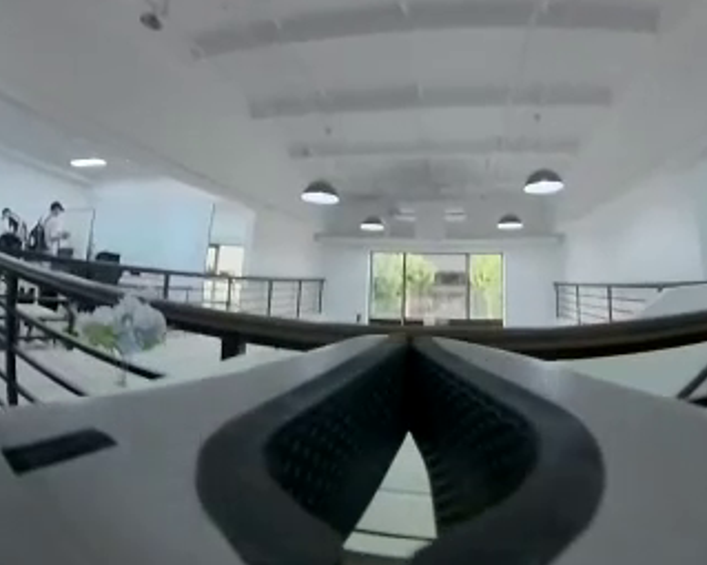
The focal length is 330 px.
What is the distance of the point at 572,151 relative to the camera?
15.091ft

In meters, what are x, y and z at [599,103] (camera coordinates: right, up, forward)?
(3.256, 2.214, 3.216)

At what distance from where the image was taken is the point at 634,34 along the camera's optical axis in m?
2.046

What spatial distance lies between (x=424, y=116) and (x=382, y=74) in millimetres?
1093

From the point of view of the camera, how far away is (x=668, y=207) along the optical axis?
279.5 centimetres

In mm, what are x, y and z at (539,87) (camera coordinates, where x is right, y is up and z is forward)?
(2419, 2452, 3390)

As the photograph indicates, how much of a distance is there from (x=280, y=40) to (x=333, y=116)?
179.0 cm

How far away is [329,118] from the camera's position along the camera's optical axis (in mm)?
4835

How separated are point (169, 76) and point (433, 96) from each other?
358.8 centimetres

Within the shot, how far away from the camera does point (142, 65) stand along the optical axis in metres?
3.288

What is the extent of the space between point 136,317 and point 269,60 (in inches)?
161.30

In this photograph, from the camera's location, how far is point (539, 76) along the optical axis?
3182mm

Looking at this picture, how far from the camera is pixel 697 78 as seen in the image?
1625 millimetres

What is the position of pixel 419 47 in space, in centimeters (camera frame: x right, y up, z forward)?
(67.8, 257.4, 302.9)

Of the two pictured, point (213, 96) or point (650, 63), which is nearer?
point (650, 63)

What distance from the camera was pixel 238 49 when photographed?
126.12 inches

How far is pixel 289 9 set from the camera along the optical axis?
2.655 metres

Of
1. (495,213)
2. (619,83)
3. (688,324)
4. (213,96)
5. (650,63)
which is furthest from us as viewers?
(495,213)

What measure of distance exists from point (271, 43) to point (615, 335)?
3.963 m

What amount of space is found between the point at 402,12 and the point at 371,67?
40.66 inches

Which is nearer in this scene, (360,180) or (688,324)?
(688,324)

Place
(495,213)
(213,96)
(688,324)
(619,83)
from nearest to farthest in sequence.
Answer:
(688,324)
(619,83)
(213,96)
(495,213)

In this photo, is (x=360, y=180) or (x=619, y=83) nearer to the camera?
(x=619, y=83)
